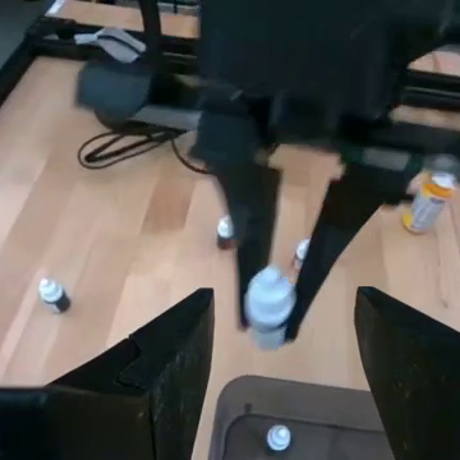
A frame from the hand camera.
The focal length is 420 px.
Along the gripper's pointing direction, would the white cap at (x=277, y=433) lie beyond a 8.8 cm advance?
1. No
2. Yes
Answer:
2.
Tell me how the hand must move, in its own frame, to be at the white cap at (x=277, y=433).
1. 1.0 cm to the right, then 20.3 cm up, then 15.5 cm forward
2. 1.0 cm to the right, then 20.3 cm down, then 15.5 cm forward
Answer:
2.
